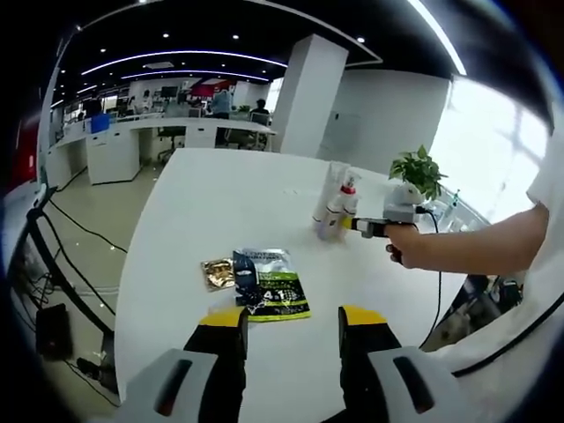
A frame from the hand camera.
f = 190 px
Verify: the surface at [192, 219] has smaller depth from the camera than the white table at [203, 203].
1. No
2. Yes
2
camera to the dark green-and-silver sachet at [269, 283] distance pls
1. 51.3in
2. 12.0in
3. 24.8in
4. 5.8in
2
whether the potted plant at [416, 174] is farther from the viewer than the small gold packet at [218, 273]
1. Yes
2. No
1
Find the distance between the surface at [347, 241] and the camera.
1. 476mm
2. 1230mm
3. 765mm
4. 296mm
1
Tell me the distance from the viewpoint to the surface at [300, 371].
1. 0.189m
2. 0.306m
1
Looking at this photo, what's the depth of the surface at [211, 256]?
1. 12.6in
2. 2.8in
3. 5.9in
1
